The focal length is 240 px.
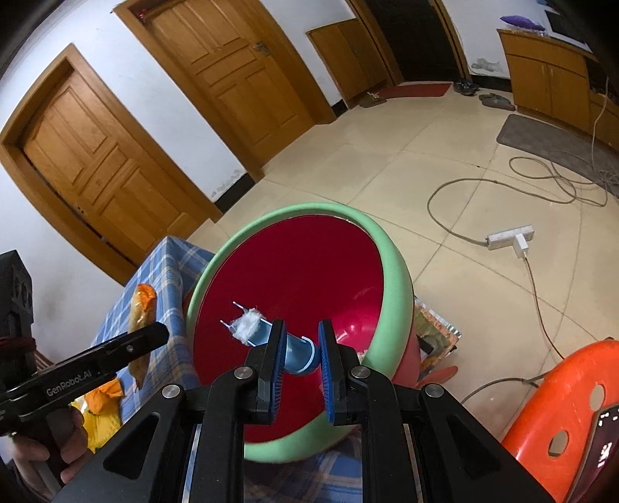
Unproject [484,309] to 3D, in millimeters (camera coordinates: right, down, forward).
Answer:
(502, 124, 520)

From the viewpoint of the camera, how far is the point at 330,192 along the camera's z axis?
122.1cm

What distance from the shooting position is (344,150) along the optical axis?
143.3 centimetres

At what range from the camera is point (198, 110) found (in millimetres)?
1291

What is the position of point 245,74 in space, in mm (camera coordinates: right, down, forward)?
(-491, -1587, 1477)

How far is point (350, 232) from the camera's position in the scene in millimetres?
224

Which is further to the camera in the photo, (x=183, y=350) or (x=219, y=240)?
(x=219, y=240)

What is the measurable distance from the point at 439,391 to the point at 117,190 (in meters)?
2.11

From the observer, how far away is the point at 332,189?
122.8 cm

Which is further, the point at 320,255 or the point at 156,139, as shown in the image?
the point at 156,139

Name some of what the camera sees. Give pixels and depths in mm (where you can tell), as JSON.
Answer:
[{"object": "packet", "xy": [142, 309], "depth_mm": 144}, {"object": "red bin", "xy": [394, 283], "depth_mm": 135}, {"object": "orange plastic stool", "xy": [560, 418]}, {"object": "small light-blue plastic tube", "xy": [298, 354], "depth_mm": 128}, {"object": "power strip", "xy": [510, 238]}]

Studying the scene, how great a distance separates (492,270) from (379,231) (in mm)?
652

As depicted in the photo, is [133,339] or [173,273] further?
[173,273]

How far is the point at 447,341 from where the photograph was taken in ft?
1.03

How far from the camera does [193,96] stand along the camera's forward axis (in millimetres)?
1221

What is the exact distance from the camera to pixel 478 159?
32.44 inches

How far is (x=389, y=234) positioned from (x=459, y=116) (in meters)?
1.11

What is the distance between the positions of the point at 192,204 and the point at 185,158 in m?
0.43
